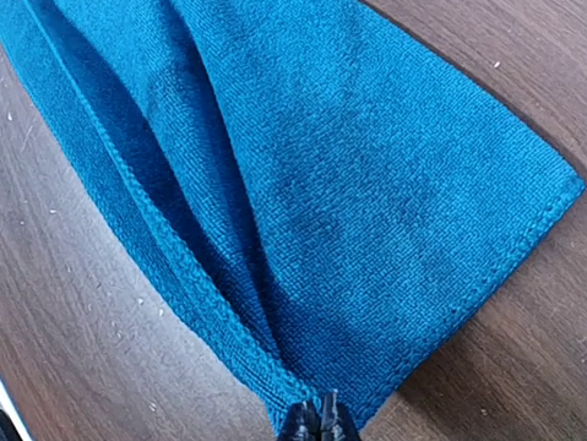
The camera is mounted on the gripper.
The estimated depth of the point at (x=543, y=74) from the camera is 12 cm.
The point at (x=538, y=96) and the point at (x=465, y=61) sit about 3 cm from each other.
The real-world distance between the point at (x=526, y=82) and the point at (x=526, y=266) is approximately 6 cm.
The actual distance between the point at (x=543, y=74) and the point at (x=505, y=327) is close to 9 cm.
